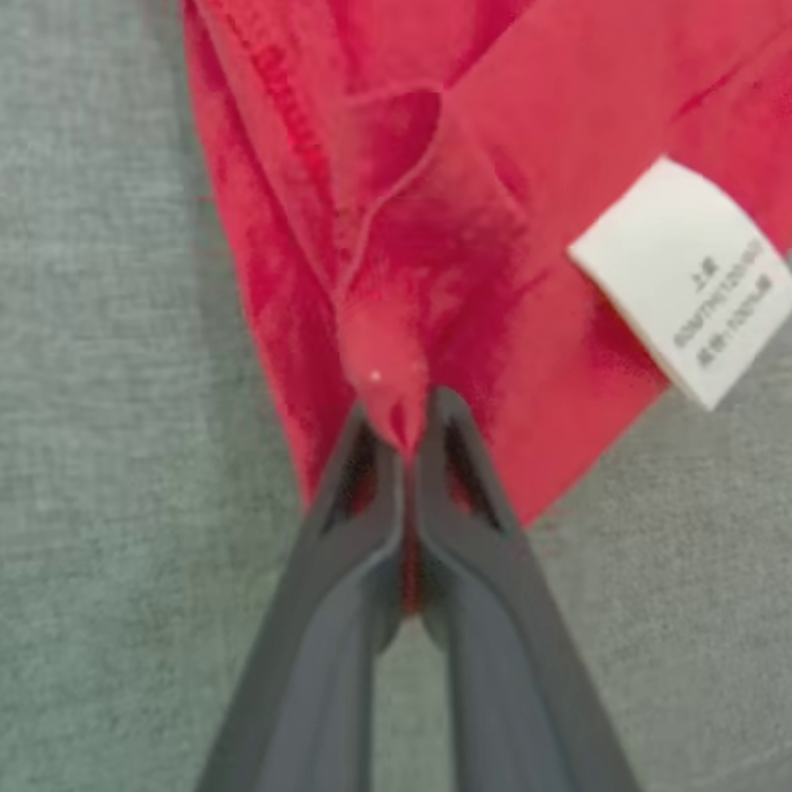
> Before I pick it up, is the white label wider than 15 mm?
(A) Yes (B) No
(A) Yes
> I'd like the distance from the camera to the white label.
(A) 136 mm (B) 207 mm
(A) 136 mm
